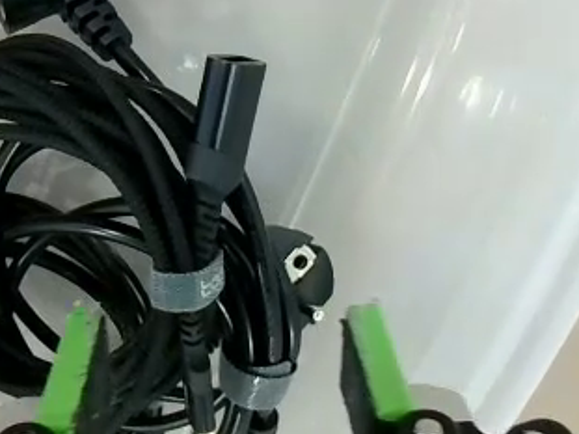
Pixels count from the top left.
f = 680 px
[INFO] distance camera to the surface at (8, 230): 7.8 in
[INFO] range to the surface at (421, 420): 4.4 in
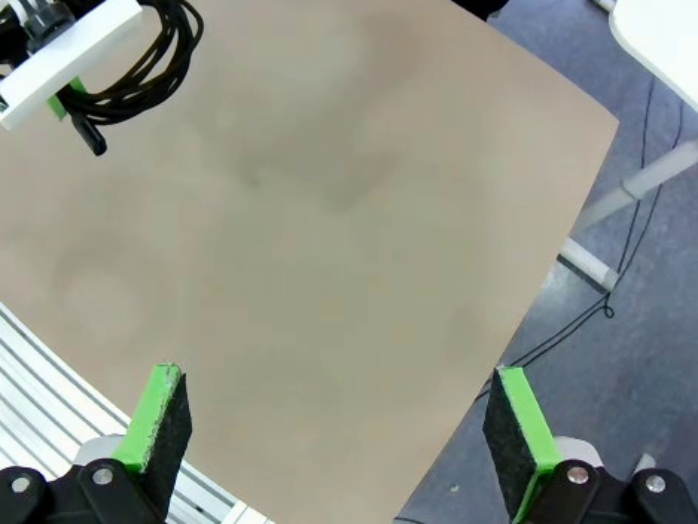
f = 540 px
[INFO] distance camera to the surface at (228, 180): 21.2 in
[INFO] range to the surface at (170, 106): 21.6 in
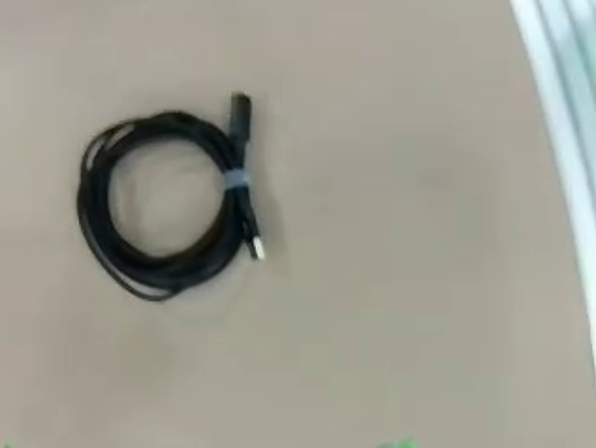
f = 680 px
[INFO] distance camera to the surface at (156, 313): 18.3 in
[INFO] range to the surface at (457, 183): 18.2 in
